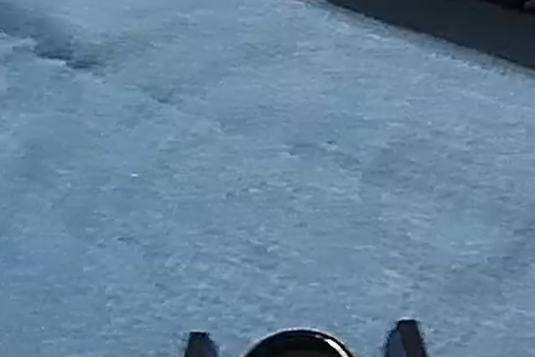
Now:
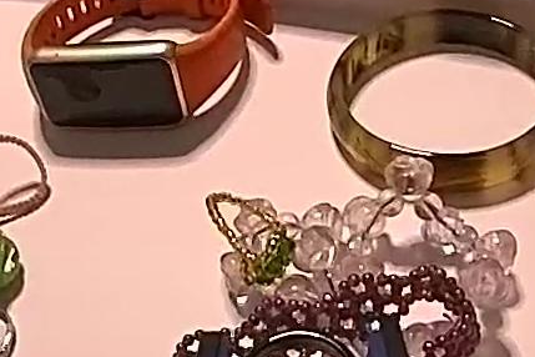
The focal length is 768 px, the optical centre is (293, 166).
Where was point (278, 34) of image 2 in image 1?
out of view
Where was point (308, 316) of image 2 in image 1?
out of view
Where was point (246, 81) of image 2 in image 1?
out of view
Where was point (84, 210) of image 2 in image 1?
out of view
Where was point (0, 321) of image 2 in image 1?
out of view
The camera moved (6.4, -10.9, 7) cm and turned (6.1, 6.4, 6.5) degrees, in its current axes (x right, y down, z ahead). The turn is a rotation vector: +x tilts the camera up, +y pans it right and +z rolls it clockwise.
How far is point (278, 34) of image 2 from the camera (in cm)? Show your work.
Same point in image 1: out of view, so can't triangulate
Depth by eye ≈ 22.7 cm
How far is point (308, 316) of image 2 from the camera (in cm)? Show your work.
Same point in image 1: out of view, so can't triangulate
Depth by eye ≈ 14.0 cm
